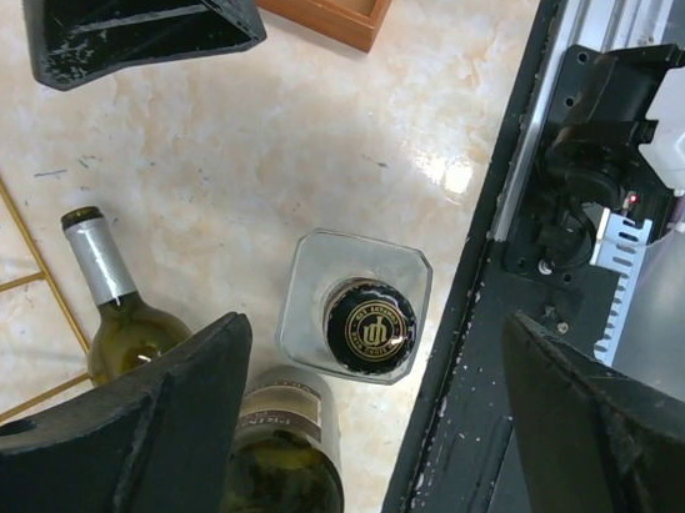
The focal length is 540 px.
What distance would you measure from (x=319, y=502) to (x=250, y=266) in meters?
0.23

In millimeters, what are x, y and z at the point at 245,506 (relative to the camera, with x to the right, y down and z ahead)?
(-40, 103, 225)

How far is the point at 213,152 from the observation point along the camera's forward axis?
17.28 inches

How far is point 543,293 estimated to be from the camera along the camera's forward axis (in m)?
0.44

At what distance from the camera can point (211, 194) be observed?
0.44m

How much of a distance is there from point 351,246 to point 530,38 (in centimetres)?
30.9

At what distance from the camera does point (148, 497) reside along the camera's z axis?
8.6cm

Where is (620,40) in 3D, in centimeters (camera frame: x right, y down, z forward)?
(24.0, -18.7, 44.9)

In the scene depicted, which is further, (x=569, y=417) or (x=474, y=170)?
(x=474, y=170)

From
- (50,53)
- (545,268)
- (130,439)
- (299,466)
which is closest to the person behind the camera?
(130,439)

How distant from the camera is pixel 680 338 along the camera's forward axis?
443 millimetres

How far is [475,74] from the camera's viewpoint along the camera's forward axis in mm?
447

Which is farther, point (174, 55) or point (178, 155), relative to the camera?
point (178, 155)

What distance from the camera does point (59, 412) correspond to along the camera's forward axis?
8.5 centimetres

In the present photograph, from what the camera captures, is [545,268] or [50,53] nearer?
[50,53]

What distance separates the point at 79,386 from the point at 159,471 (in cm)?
39.3

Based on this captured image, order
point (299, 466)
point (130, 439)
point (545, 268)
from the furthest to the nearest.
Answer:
point (545, 268) > point (299, 466) > point (130, 439)

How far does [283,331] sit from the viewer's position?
254 millimetres

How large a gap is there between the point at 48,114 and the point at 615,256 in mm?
476

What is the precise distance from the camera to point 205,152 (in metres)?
0.44

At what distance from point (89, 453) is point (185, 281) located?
1.246ft

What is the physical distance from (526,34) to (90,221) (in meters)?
0.38

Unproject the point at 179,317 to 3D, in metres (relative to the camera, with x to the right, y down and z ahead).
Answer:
(-0.129, 0.048, 0.436)
